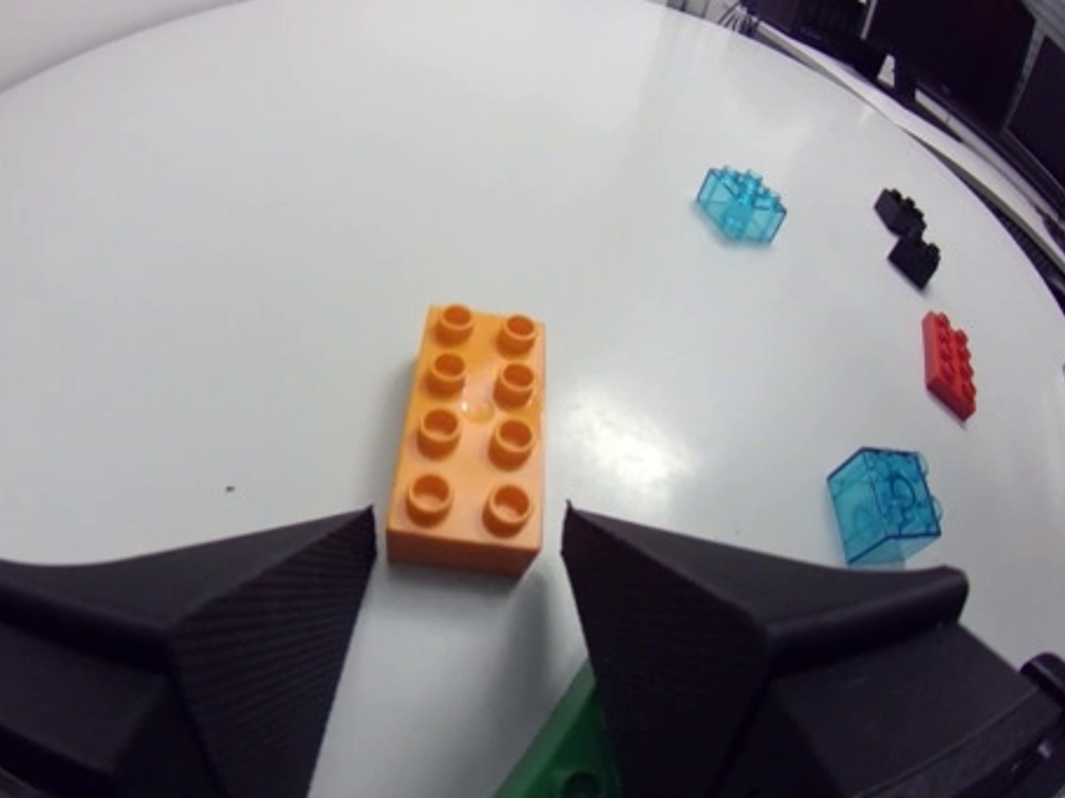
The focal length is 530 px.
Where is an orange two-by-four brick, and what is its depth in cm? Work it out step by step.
Position in the image: (471, 438)
Edges: (403, 430), (544, 449)
Span in pixels = √((544 − 403)² + (449 − 430)²) = 142 px
Actual span ≈ 3.1 cm
Distance = focal length × actual span ÷ span in pixels = 530 × 3.1 ÷ 142 = 11.6 cm
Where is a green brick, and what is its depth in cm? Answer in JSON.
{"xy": [555, 768], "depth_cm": 7.9}
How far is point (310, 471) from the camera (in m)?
0.126
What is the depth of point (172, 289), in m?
0.158
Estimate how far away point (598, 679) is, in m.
0.096
